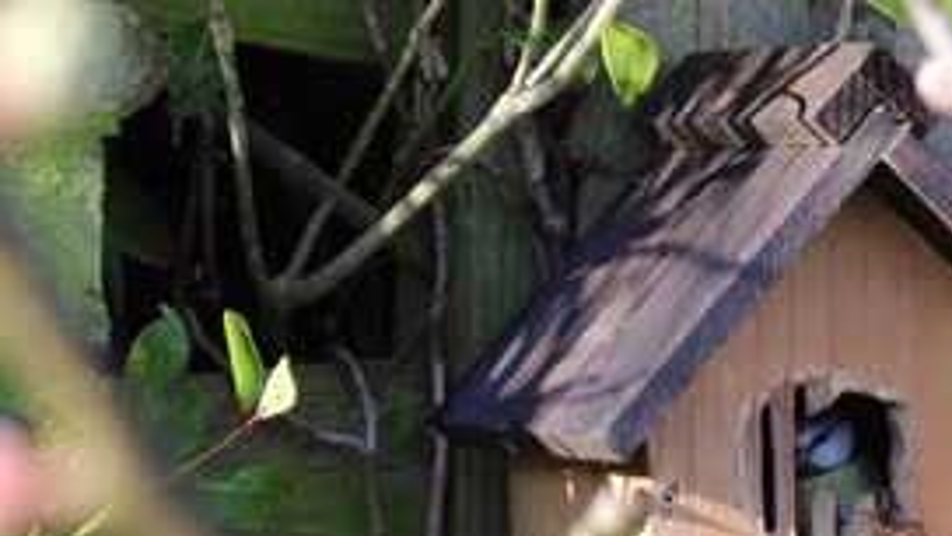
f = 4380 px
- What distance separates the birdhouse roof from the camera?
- Roughly 1.30 m from the viewpoint.
